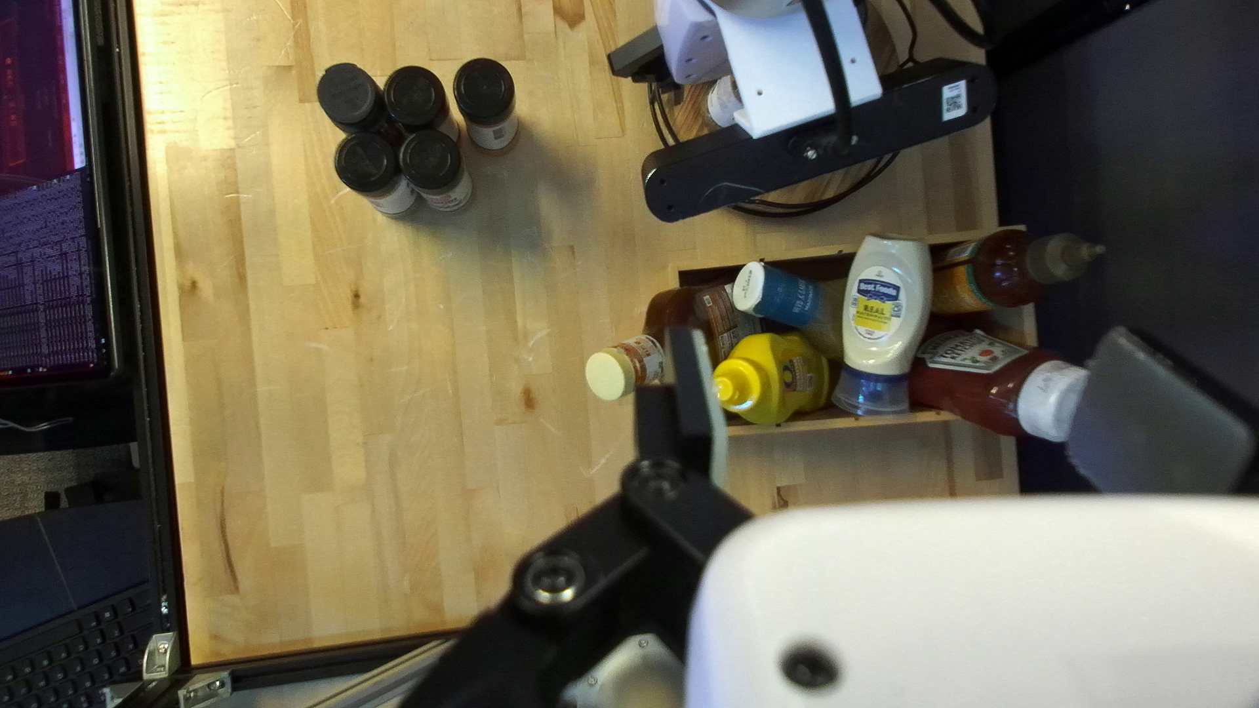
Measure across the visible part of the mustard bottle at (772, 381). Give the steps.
True size ~ 7.1 cm
Edges: (763, 334), (781, 422)
Apparent size = sqrt((781 - 763)**2 + (422 - 334)**2) = 90 px
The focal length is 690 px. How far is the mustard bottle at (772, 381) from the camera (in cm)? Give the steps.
Distance from the camera = focal length * true size / apparent size = 690 * 7.1 / 90 = 54.4 cm
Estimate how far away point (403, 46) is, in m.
0.607
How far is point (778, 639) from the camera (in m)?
0.075
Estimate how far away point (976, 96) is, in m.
0.334
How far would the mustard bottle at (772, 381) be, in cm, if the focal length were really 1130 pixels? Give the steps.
Distance from the camera = focal length * true size / apparent size = 1130 * 7.1 / 90 = 89.1 cm
